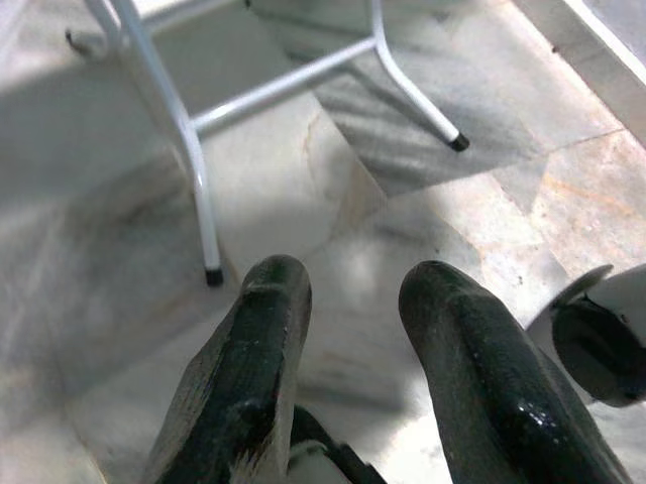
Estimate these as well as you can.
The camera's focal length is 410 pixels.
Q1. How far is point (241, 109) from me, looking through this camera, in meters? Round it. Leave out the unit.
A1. 0.65

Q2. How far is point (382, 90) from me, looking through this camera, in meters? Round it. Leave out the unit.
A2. 0.80

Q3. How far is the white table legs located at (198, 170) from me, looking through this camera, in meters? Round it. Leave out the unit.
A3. 0.64

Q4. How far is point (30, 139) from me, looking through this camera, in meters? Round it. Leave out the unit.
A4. 0.80

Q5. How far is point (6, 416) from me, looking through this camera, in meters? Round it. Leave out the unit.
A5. 0.61

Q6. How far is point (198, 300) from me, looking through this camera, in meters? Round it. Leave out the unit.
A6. 0.67

